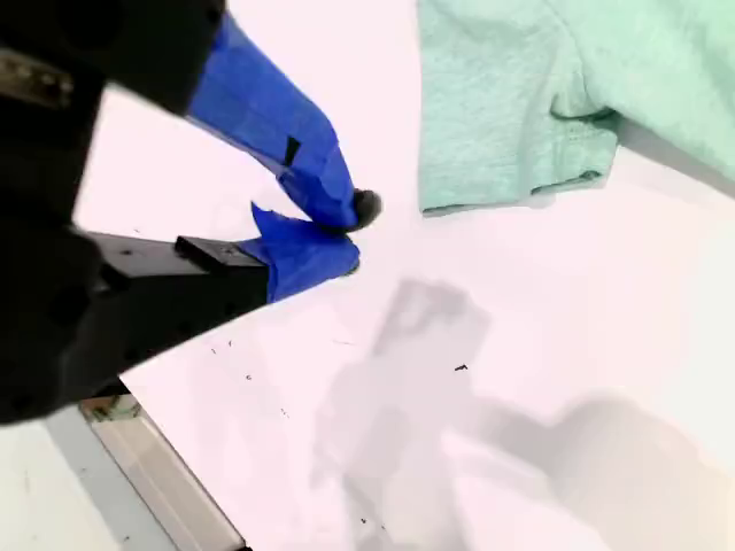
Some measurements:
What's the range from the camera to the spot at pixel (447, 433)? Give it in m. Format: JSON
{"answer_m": 0.175}
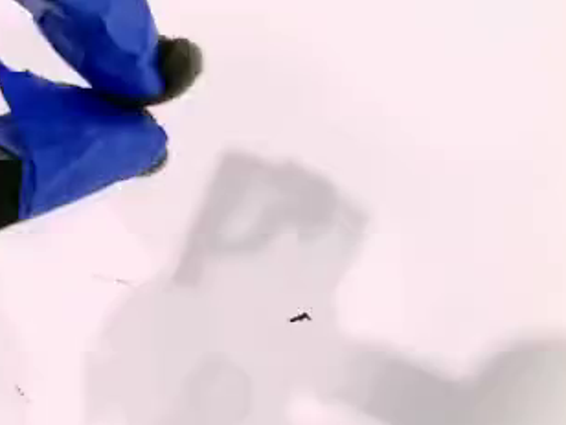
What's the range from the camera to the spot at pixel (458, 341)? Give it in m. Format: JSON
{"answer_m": 0.159}
